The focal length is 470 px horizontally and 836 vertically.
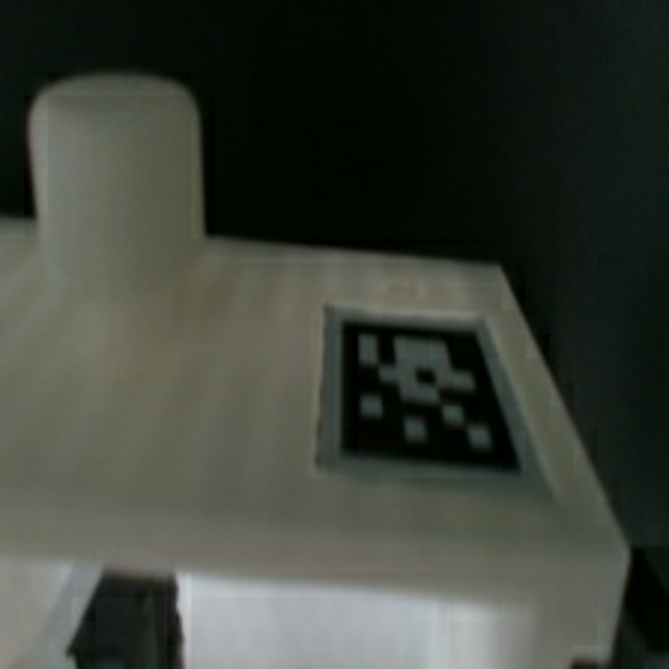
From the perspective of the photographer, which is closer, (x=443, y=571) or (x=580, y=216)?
(x=443, y=571)

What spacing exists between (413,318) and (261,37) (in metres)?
0.036

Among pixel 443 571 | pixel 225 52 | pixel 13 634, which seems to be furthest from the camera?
pixel 13 634

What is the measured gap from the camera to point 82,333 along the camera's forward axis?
0.061m

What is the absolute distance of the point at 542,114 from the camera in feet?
0.262

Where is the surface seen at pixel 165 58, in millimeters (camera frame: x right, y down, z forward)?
(-29, -25, 79)

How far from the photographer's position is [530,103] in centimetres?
7.9

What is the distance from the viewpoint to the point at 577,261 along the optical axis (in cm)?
8.6

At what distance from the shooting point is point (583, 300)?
0.286 ft

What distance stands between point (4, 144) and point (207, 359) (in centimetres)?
5.1

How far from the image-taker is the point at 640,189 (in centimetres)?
8.2

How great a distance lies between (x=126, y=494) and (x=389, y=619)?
69mm

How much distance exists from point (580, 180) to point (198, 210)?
6.4cm

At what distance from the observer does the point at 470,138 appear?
0.081m

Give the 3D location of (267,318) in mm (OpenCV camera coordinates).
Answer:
(-11, -1, 69)

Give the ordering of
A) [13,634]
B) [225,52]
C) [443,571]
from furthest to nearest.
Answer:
1. [13,634]
2. [225,52]
3. [443,571]

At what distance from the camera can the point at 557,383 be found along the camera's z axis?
9.1 centimetres

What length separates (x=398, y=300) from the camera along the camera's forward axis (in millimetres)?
76

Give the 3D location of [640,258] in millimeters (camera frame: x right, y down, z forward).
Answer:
(54, -7, 85)

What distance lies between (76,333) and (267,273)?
0.028m

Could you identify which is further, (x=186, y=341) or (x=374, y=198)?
(x=374, y=198)
